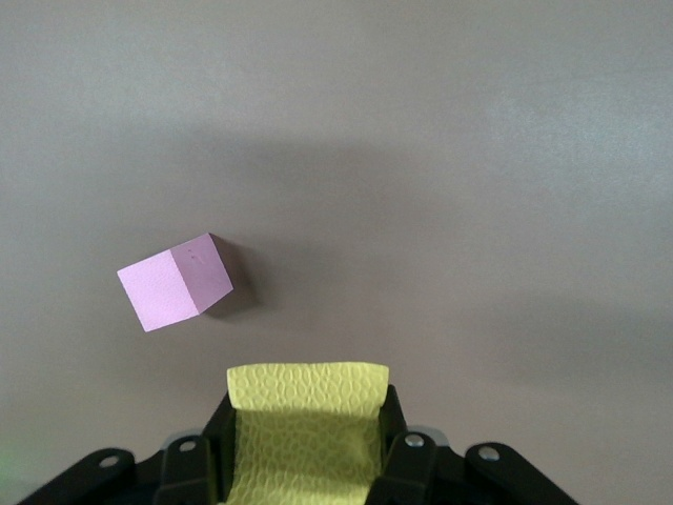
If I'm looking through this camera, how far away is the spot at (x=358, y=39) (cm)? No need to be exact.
32 cm, roughly.
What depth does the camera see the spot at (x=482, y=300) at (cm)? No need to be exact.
Its depth is about 35 cm.
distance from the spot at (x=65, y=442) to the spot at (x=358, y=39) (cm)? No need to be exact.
About 58 cm.
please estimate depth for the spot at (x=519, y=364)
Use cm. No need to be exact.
Somewhere near 35 cm.
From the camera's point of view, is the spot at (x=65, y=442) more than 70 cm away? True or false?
False.
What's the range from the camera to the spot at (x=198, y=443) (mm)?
The depth is 114 mm.
